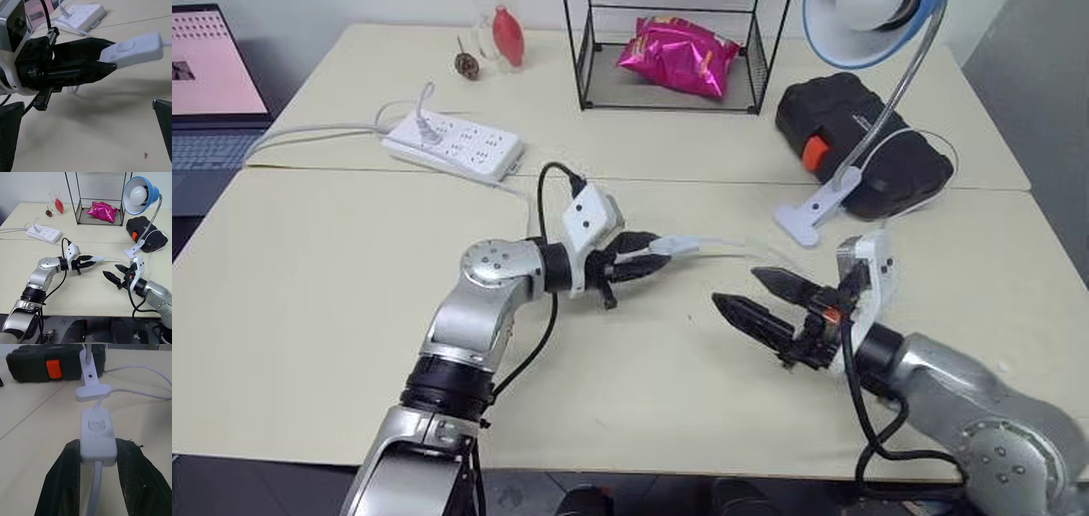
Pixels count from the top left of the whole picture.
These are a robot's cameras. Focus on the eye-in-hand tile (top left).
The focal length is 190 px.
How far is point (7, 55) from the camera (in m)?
0.18
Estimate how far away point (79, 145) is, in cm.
23.1
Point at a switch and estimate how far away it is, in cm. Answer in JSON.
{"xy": [133, 51], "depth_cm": 16.4}
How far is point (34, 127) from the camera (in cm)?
30.7
